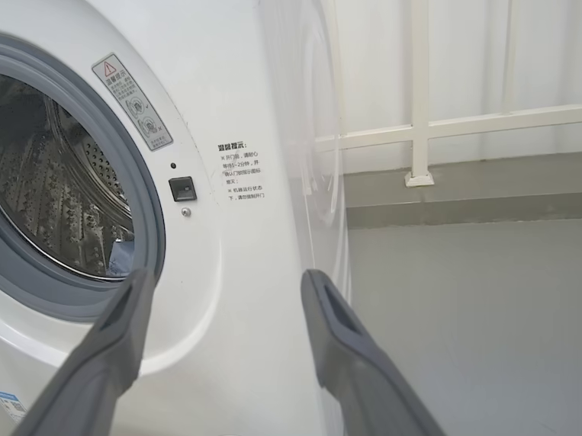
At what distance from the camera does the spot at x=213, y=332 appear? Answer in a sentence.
Looking through the camera, the spot at x=213, y=332 is about 366 millimeters away.
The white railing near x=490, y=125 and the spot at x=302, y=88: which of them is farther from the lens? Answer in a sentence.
Comparing the spot at x=302, y=88 and the white railing near x=490, y=125, the more distant object is the white railing near x=490, y=125.
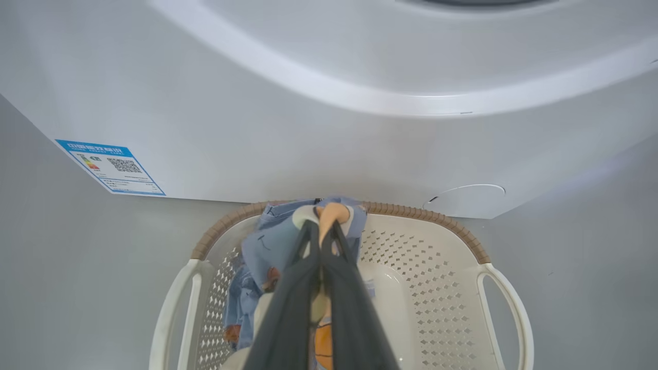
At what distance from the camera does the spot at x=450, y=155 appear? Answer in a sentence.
Looking through the camera, the spot at x=450, y=155 is about 269 millimeters away.
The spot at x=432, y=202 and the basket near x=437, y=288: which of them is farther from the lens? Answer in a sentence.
Comparing the basket near x=437, y=288 and the spot at x=432, y=202, the more distant object is the spot at x=432, y=202.
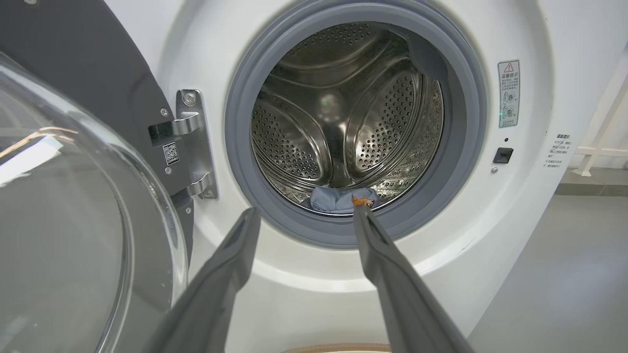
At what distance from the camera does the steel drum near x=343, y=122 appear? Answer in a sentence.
Looking through the camera, the steel drum near x=343, y=122 is about 630 millimeters away.
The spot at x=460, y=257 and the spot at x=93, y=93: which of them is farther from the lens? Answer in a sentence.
Comparing the spot at x=93, y=93 and the spot at x=460, y=257, the more distant object is the spot at x=460, y=257.
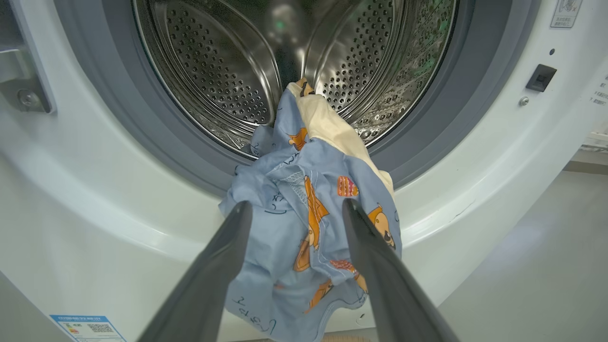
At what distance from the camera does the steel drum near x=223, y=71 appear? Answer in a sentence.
Looking through the camera, the steel drum near x=223, y=71 is about 464 millimeters away.
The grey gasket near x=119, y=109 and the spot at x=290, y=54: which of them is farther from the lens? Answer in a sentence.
Comparing the spot at x=290, y=54 and the grey gasket near x=119, y=109, the more distant object is the spot at x=290, y=54.
